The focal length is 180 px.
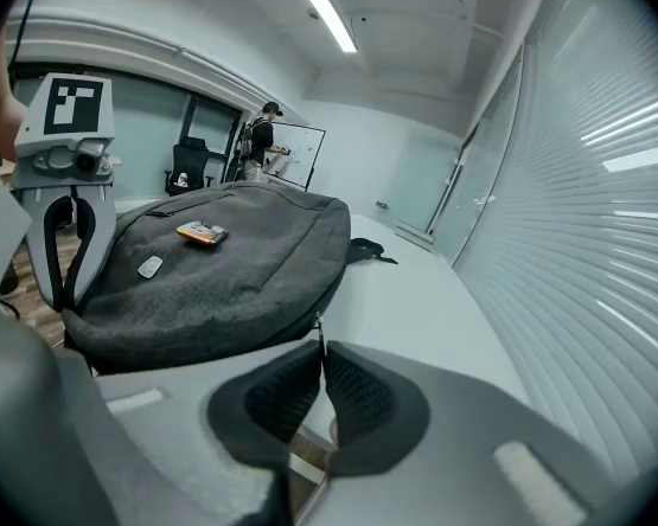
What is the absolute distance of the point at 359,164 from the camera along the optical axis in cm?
278.3

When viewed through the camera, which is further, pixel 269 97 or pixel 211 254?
pixel 269 97

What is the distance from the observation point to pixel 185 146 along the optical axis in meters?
1.809

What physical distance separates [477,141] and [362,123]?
6.651ft

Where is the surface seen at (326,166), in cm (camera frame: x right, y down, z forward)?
(-4.0, -178.5, 303.7)

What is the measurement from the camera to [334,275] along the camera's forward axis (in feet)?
0.530

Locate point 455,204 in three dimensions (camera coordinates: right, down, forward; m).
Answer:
(1.083, -0.486, 1.294)

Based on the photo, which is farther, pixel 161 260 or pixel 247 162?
pixel 247 162

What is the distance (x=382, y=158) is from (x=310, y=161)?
1.195 m

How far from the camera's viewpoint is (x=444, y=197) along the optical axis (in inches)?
91.42

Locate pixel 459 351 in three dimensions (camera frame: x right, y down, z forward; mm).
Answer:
(190, 131, 216)

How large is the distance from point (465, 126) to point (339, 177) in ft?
7.425

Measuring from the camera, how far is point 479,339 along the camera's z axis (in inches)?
10.53

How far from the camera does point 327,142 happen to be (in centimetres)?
292.2

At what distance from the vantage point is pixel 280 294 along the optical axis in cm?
13.0

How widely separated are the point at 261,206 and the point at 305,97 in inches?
166.54

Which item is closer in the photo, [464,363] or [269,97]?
[464,363]

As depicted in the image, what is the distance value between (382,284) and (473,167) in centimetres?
158.2

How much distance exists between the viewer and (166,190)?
178.3 cm

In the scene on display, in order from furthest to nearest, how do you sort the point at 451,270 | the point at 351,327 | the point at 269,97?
the point at 269,97 → the point at 451,270 → the point at 351,327

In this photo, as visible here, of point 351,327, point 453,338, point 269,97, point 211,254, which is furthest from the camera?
point 269,97

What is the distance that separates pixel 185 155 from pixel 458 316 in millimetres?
3171

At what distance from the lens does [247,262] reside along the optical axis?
0.166 m
